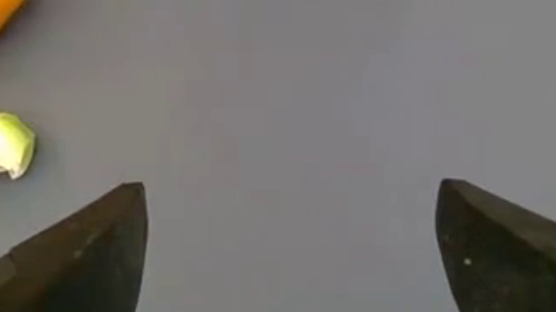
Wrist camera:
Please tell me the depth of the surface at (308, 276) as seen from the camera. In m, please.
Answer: The estimated depth of the surface at (308, 276) from the camera is 0.211 m.
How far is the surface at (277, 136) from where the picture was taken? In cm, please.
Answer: The surface at (277, 136) appears at a camera distance of 23.4 cm.
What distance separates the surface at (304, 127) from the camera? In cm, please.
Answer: Relative to the camera, the surface at (304, 127) sits at a depth of 23.3 cm.
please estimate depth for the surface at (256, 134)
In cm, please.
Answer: From where the picture was taken, the surface at (256, 134) is about 23.5 cm away.
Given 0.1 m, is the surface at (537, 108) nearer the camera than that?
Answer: No
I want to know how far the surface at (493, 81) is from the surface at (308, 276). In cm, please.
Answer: The Euclidean distance from the surface at (493, 81) to the surface at (308, 276) measures 10.6 cm.
